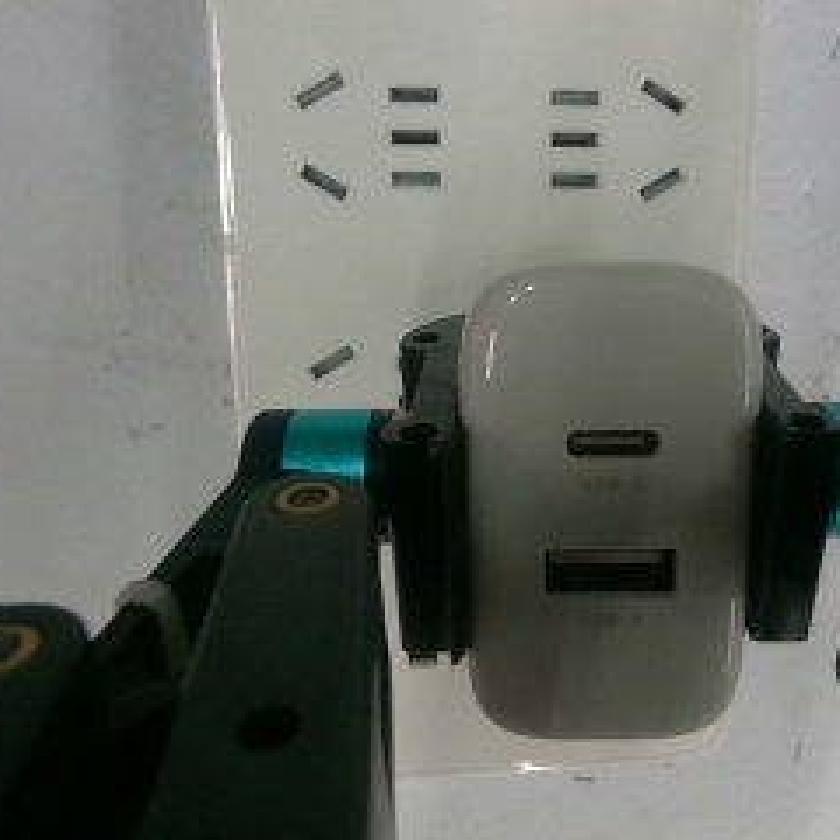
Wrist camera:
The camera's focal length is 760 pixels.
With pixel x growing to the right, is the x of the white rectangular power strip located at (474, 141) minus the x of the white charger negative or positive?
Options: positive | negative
negative

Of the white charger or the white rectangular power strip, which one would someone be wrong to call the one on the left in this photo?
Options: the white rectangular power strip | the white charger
the white charger

